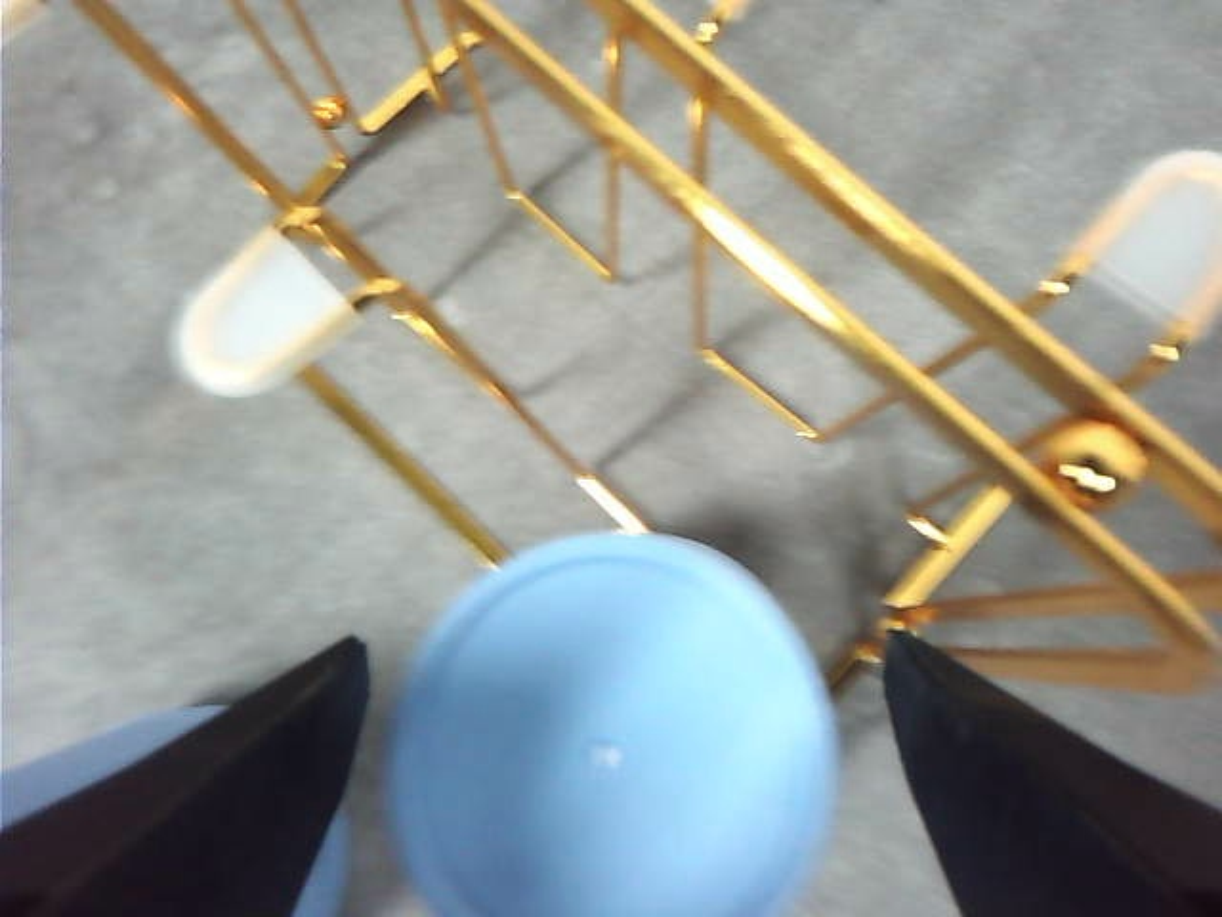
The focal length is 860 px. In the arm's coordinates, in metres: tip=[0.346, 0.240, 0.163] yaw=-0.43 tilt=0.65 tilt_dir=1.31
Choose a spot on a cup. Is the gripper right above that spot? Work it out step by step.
Cup: at (613, 746)
Where the gripper would land: (637, 664)
Error right in the image ≈ -0.004 m
Error up in the image ≈ -0.012 m
Image right, in the arm's axes = (cos(yaw), sin(yaw)) = (cos(-0.43), sin(-0.43)) = (0.909, -0.417)
Image up, in the arm's axes = (-sin(yaw), cos(yaw)) = (0.417, 0.909)
Move = error right * image right + error up * image up = -0.004 * (0.909, -0.417) + (-0.012) * (0.417, 0.909) = (-0.009, -0.009) m
Target = tip + move = (0.346, 0.240) + (-0.009, -0.009) = (0.337, 0.231) m
Length of the move = sqrt((-0.009)^2 + (-0.009)^2) = 0.013 m
Lined up (within 0.02 m)? 0.013 < 0.02, so yes
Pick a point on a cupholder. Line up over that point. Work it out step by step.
Cupholder: at (800, 287)
Where the gripper would land: (637, 664)
Error right in the image ≈ 0.022 m
Error up in the image ≈ 0.039 m
Image right, in the arm's axes = (cos(yaw), sin(yaw)) = (cos(-0.43), sin(-0.43)) = (0.909, -0.417)
Image up, in the arm's axes = (-sin(yaw), cos(yaw)) = (0.417, 0.909)
Move = error right * image right + error up * image up = 0.022 * (0.909, -0.417) + 0.039 * (0.417, 0.909) = (0.036, 0.026) m
Target = tip + move = (0.346, 0.240) + (0.036, 0.026) = (0.382, 0.266) m
Length of the move = sqrt(0.036^2 + 0.026^2) = 0.044 m
Lined up before the move (within 0.02 m)? 0.044 >= 0.02, so no
